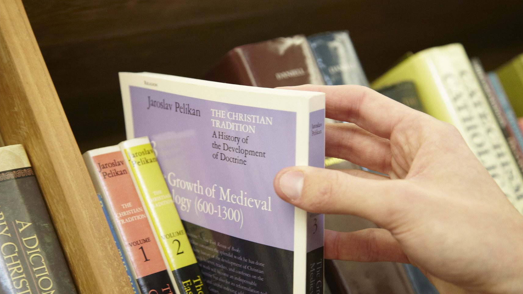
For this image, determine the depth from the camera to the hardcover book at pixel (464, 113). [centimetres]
~44.2 cm
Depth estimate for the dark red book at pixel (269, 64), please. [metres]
~0.384 m
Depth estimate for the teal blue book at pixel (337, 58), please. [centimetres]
~42.3 cm
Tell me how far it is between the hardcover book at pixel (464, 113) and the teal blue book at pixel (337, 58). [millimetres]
~126 mm
